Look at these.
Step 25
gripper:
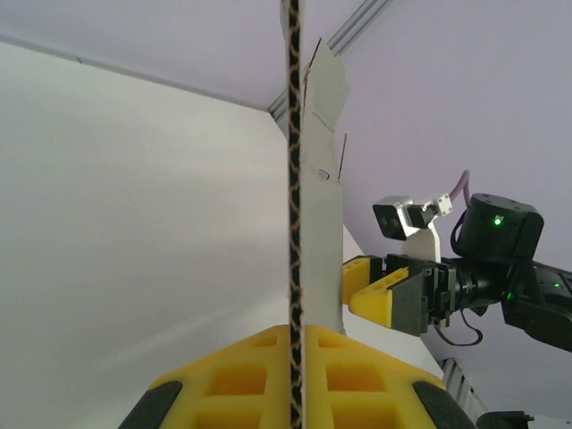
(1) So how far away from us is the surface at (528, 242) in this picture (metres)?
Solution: 0.323
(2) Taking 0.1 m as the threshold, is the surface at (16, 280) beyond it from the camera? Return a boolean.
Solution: True
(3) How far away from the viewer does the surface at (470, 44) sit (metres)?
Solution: 0.668
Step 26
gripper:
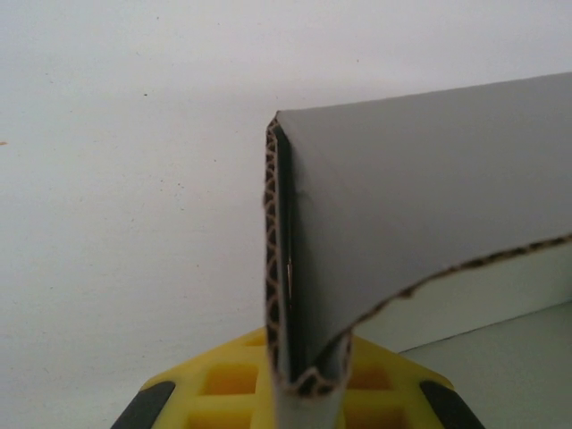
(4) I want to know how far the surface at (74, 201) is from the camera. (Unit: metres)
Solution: 0.188
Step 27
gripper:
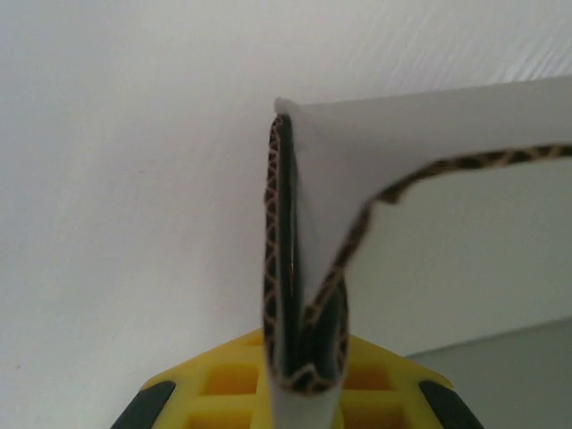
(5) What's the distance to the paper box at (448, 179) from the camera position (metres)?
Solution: 0.120
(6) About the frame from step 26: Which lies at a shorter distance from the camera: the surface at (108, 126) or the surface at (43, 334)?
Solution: surface at (43, 334)
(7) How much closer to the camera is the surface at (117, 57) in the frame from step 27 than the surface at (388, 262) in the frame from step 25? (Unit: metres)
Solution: 0.211
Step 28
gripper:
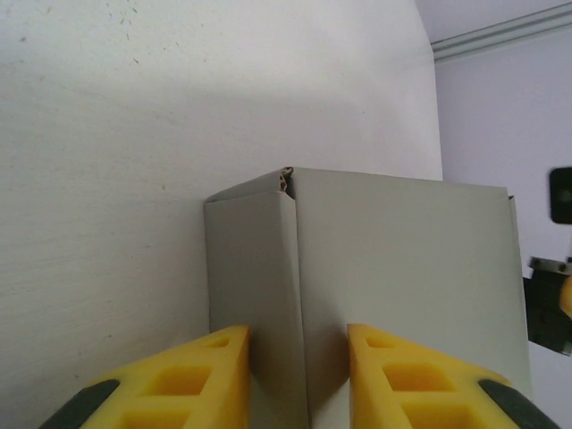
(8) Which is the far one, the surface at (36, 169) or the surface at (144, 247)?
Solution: surface at (144, 247)
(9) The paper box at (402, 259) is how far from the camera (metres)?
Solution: 0.111
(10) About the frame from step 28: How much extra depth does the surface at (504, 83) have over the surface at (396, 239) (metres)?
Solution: 0.557
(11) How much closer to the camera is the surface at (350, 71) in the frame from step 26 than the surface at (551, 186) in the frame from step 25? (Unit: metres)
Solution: 0.344
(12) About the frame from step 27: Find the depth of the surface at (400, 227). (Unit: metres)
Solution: 0.124
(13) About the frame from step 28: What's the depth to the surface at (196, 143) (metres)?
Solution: 0.111
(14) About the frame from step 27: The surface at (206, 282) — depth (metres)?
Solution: 0.135
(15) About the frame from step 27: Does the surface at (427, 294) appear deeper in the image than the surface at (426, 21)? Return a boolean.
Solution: True
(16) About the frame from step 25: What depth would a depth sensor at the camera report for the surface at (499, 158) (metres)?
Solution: 0.660
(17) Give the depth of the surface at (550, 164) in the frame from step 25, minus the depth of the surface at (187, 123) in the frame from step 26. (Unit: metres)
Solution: 0.395
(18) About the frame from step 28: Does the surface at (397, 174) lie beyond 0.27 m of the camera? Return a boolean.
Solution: True
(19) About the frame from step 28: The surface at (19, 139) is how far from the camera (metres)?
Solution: 0.068
